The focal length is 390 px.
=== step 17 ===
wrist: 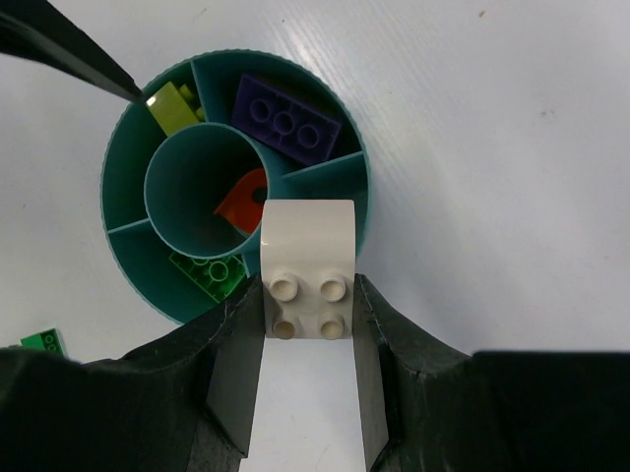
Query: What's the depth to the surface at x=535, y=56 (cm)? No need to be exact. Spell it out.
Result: twenty-six centimetres
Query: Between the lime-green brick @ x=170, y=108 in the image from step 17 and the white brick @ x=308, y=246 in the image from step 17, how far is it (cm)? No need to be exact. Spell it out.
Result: thirteen centimetres
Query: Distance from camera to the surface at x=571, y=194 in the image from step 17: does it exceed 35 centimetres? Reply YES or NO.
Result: NO
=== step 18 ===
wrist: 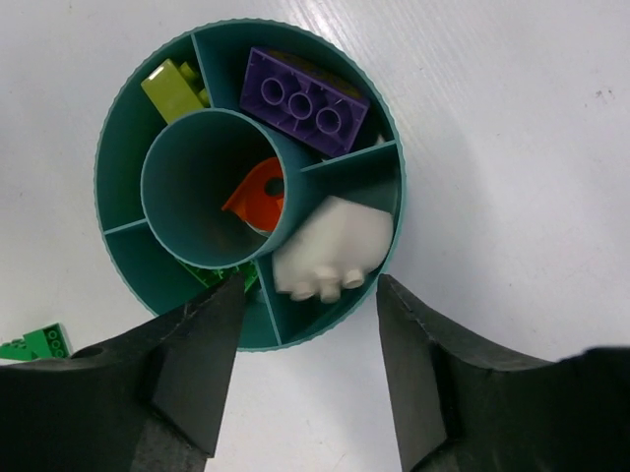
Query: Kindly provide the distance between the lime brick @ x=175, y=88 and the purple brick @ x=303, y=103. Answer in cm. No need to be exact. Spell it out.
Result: six centimetres
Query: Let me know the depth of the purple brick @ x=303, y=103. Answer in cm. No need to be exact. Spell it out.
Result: nineteen centimetres
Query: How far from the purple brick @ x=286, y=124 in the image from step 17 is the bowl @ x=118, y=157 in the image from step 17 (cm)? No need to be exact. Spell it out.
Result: ten centimetres
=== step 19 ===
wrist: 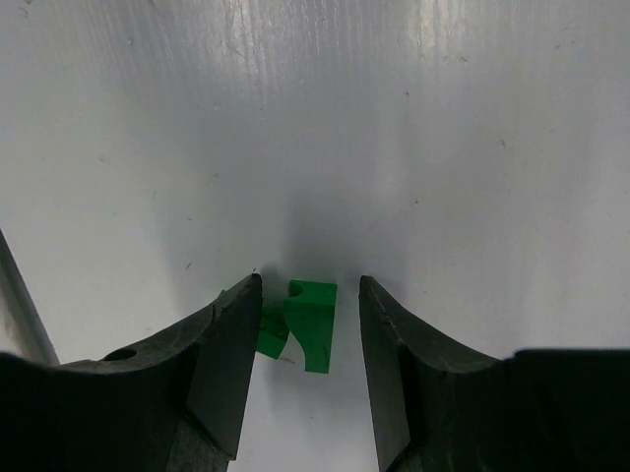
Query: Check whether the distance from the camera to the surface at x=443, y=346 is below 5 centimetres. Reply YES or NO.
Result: NO
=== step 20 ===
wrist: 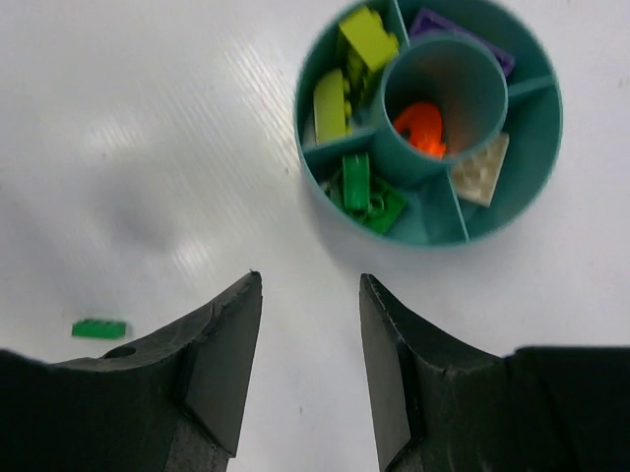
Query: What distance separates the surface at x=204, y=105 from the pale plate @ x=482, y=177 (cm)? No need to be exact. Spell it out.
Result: twenty-one centimetres
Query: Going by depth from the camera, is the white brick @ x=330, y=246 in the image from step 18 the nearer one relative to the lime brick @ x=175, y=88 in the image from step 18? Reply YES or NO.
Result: YES
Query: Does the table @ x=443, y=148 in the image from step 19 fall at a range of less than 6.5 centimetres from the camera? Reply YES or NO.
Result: NO
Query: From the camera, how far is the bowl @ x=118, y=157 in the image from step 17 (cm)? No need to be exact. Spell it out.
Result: twenty-two centimetres
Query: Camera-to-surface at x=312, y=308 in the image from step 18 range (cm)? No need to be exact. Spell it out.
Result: twenty centimetres
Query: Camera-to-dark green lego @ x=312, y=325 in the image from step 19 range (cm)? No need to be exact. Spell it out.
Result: fourteen centimetres
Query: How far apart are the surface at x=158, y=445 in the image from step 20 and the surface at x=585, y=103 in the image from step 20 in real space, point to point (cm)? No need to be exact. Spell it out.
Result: thirty-seven centimetres
